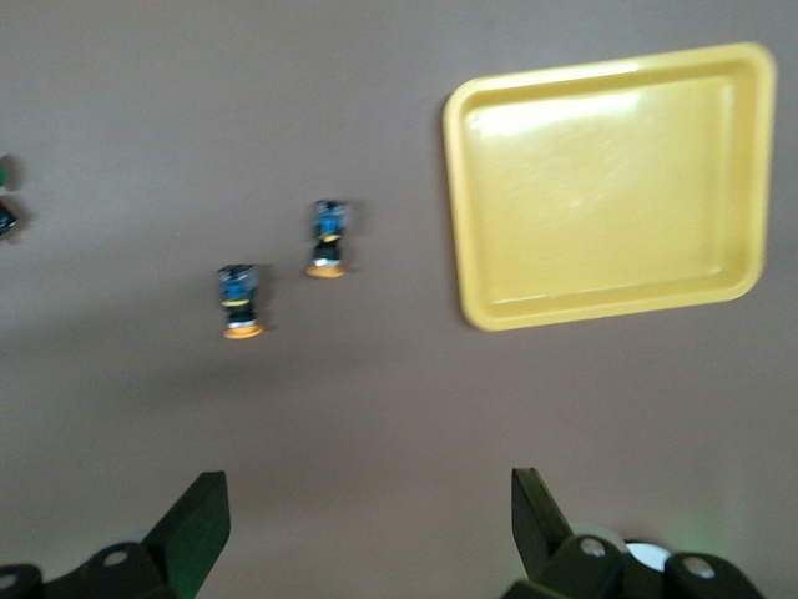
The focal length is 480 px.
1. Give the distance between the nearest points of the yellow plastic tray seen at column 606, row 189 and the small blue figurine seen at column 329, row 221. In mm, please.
110
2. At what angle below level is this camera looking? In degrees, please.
75
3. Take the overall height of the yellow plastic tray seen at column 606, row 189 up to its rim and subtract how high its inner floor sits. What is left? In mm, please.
28
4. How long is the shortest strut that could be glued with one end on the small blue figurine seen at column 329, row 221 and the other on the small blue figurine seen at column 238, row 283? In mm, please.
57
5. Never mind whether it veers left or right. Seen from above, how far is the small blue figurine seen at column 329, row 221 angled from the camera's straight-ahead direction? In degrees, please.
6
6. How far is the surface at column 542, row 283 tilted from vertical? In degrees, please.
89
